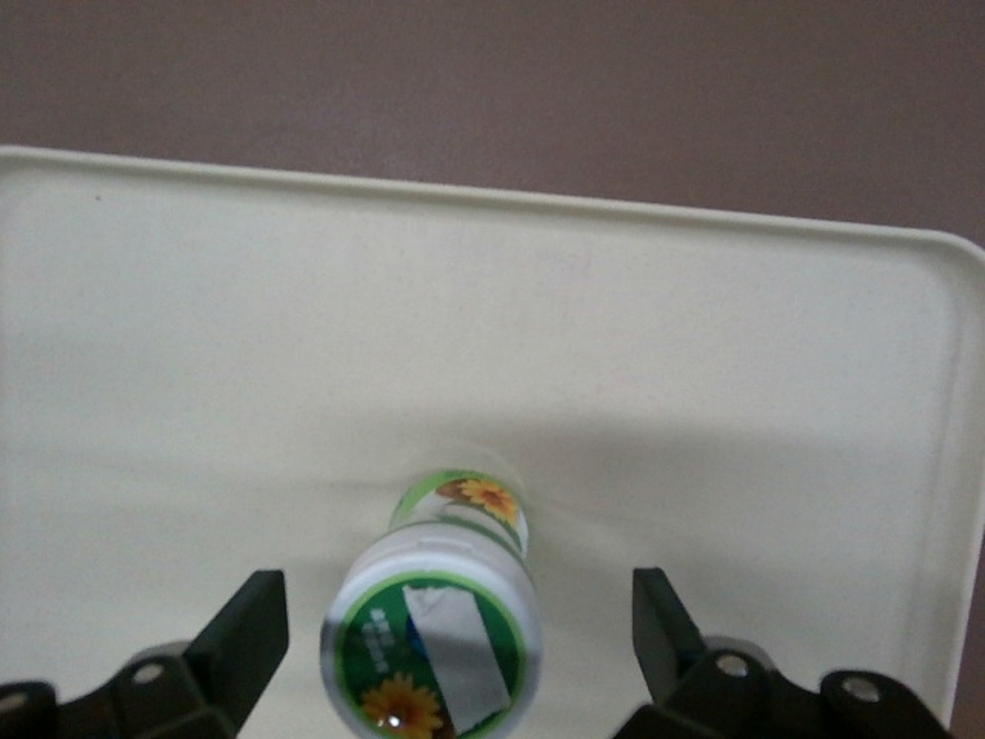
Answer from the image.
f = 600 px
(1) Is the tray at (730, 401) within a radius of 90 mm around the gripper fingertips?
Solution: Nope
